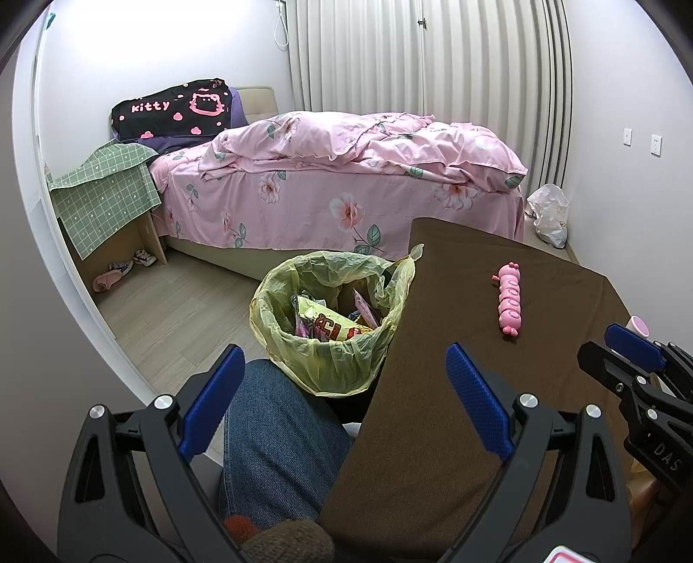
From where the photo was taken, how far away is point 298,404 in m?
0.278

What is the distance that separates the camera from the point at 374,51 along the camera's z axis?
178.5 centimetres

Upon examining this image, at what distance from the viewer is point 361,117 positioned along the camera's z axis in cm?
82.3

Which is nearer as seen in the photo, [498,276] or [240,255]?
[498,276]

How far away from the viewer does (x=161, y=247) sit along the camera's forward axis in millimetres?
1398

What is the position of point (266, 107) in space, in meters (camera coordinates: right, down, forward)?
(-0.723, -1.595, 2.070)

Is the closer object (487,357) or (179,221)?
(487,357)

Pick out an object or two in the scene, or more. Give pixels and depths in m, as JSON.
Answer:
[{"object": "brown table", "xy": [545, 361], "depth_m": 0.252}, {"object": "cardboard stand", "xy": [153, 237], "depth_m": 1.337}, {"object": "white plastic bag", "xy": [550, 215], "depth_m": 1.440}, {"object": "yellow-green liner", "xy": [331, 318], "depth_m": 0.387}]

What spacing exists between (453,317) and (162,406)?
32.1cm

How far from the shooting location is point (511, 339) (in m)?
0.284

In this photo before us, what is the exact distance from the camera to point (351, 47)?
6.000ft

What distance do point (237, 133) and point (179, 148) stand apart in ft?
3.071

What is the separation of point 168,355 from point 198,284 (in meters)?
0.462

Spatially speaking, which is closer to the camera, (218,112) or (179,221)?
(179,221)

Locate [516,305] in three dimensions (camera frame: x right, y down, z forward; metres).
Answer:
(0.233, 0.039, 0.301)

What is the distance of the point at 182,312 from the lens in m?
1.095

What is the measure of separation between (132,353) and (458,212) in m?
1.353

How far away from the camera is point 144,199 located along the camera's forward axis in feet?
3.682
